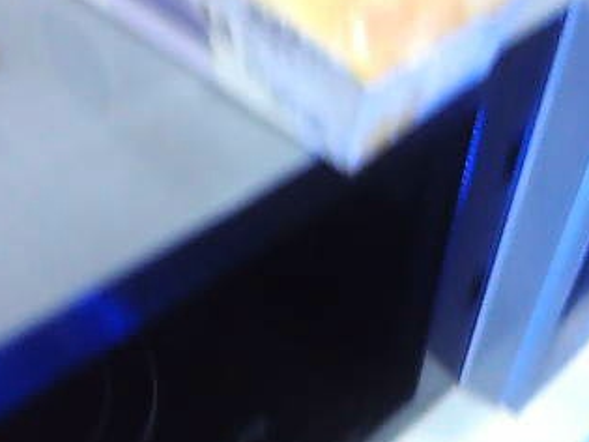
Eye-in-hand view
(1) For this image, determine the depth of the surface at column 395, row 283.
Solution: 36.1 cm.
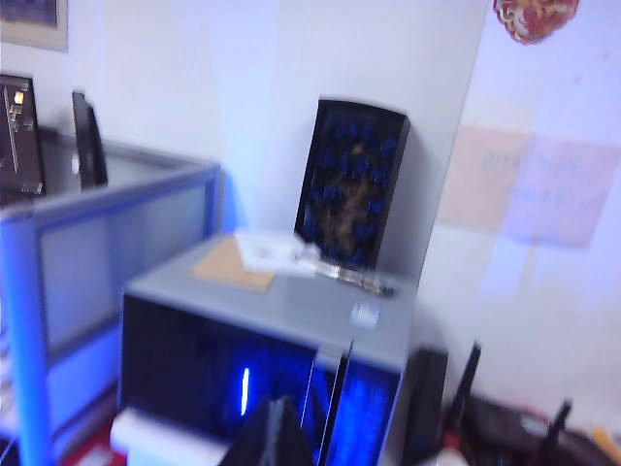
(2) For this image, determine the depth of the surface at column 578, row 213.
Solution: 85.1 cm.
